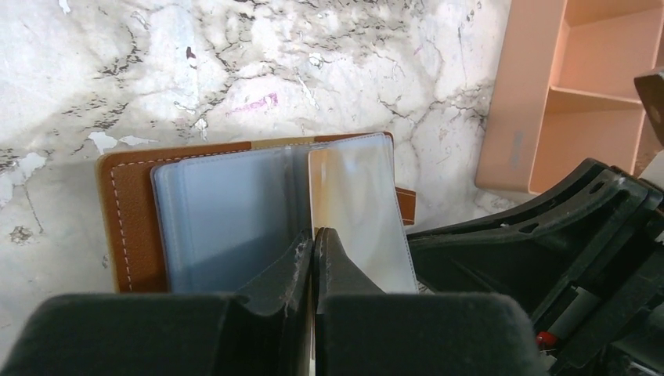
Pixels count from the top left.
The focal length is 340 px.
**Question:** How far is the wallet near 125,168 from the end effector fingertips, in mm?
**Answer:** 79 mm

